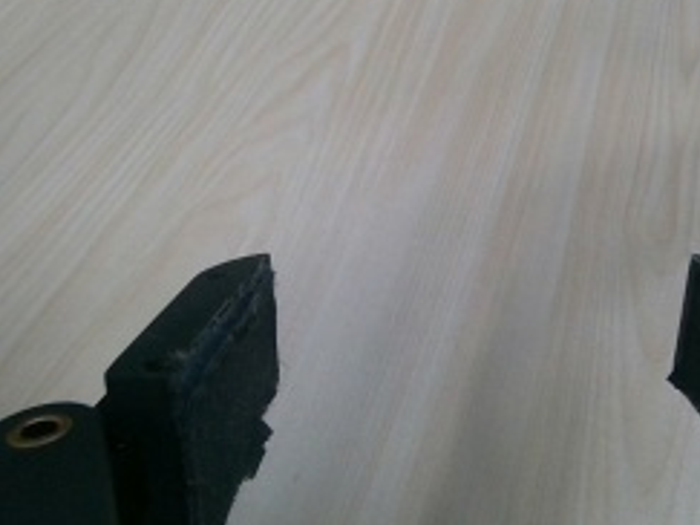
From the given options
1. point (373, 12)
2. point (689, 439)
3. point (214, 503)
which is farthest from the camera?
point (373, 12)

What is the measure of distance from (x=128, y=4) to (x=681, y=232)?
330mm

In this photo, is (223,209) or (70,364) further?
(223,209)

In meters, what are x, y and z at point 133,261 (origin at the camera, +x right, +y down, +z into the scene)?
(-0.085, -0.001, 0.260)

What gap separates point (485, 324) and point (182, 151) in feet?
0.53

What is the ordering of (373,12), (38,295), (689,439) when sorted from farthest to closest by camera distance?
(373,12) > (38,295) > (689,439)

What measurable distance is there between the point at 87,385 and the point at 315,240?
0.313 feet

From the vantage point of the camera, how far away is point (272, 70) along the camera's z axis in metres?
0.32

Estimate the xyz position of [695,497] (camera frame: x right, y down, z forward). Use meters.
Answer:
(0.102, 0.070, 0.174)

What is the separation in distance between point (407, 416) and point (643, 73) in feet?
0.66

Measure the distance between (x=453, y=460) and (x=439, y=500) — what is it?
1.3 centimetres

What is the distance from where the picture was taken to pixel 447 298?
228 millimetres

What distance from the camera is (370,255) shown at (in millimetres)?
244

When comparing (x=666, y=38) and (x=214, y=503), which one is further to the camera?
(x=666, y=38)

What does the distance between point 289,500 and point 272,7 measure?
27.3 cm

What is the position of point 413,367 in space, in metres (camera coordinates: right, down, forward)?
(0.022, 0.036, 0.213)

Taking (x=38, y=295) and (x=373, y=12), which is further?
(x=373, y=12)

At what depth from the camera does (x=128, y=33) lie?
36.1 cm

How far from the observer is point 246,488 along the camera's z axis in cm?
19.9

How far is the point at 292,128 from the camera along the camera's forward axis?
0.965 ft

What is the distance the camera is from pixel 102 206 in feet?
0.92

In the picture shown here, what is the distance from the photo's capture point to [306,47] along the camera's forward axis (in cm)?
33.1

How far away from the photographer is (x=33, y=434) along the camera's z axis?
7.3 centimetres
